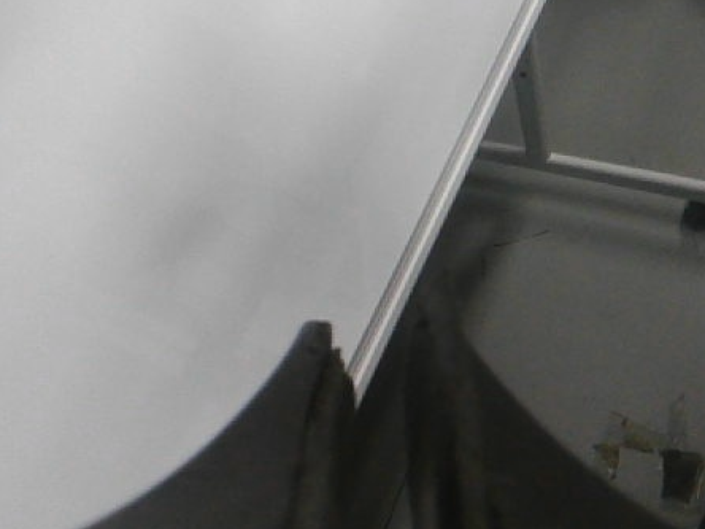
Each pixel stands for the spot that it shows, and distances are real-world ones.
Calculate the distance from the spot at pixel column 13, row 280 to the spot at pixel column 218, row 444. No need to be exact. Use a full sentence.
From the spot at pixel column 13, row 280 to the spot at pixel column 218, row 444 it is 12 inches.
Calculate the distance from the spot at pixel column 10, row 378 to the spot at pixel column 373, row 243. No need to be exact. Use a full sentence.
From the spot at pixel column 10, row 378 to the spot at pixel column 373, row 243 it is 8 inches.
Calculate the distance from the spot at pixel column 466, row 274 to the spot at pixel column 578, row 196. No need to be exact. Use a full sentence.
From the spot at pixel column 466, row 274 to the spot at pixel column 578, row 196 it is 10 inches.
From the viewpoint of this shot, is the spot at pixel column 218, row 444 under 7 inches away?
yes
